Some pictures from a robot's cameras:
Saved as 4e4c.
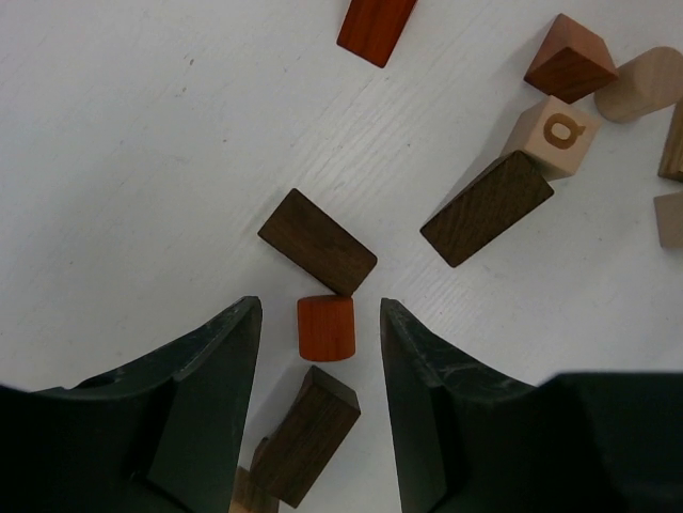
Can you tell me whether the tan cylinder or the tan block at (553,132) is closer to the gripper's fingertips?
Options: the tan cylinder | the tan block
the tan block
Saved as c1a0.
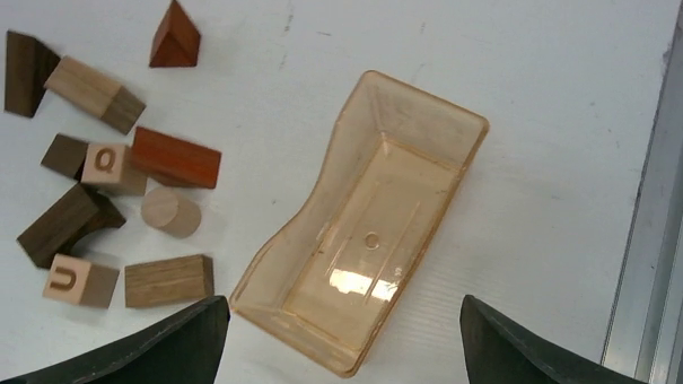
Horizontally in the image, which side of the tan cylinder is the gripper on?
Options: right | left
right
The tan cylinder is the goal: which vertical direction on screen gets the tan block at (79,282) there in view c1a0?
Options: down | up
up
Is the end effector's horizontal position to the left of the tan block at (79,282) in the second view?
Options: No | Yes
No
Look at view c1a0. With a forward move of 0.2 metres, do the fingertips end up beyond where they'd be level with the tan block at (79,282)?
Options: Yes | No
Yes
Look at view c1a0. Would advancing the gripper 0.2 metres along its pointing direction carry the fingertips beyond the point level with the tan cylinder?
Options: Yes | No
Yes
